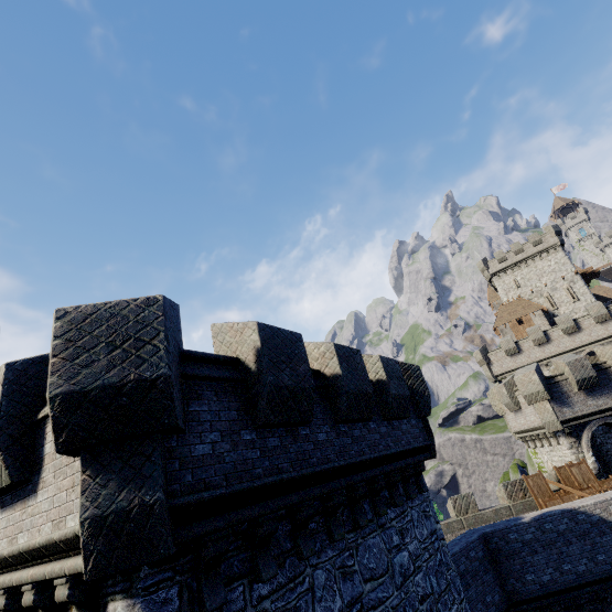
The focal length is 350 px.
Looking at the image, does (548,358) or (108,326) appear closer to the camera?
(108,326)

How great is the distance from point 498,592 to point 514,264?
4891cm

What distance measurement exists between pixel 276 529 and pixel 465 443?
82.1m

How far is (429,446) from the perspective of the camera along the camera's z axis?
11.5m

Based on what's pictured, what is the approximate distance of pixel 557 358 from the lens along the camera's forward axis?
71.3 ft

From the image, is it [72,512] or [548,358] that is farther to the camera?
[548,358]

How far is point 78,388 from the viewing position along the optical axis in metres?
4.26

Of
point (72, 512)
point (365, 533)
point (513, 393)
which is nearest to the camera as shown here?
point (72, 512)

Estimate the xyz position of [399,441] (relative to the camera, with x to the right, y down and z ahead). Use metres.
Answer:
(2.71, 3.93, 9.93)

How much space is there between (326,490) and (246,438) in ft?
7.28

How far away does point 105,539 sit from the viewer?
3.92 metres

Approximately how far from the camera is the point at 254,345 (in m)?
6.28

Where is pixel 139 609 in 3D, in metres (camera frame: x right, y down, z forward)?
(-1.93, 3.55, 4.08)

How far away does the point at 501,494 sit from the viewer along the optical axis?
1938 centimetres

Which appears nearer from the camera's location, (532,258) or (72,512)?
(72,512)

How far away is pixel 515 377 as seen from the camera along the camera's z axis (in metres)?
21.5

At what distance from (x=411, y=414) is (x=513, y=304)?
47.7 m

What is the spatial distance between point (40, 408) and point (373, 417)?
717 cm

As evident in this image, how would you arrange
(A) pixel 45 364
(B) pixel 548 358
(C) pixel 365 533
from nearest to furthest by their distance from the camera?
(A) pixel 45 364 → (C) pixel 365 533 → (B) pixel 548 358

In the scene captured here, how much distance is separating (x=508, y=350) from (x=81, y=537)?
43.7 meters

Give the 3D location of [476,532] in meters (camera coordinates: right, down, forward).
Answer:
(7.56, 10.02, 15.00)

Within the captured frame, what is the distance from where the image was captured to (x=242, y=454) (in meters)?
5.43

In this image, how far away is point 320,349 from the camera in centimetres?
853
